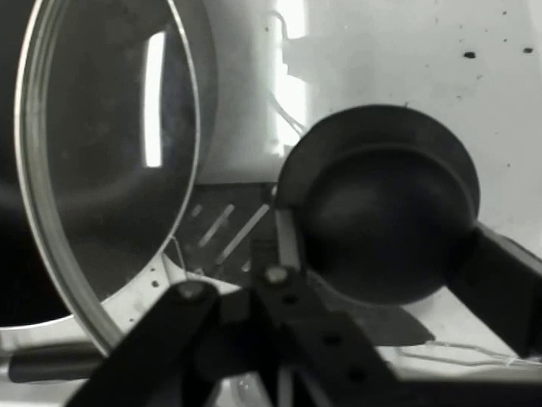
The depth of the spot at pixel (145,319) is 10.8 centimeters.
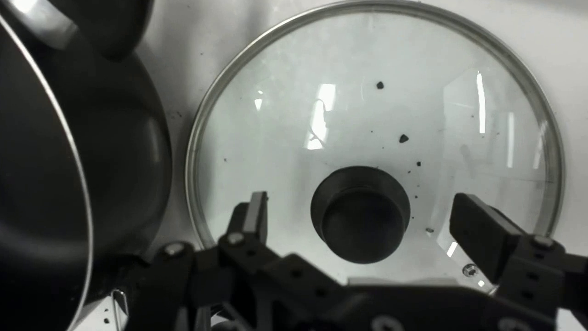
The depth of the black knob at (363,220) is 19.8 centimeters.
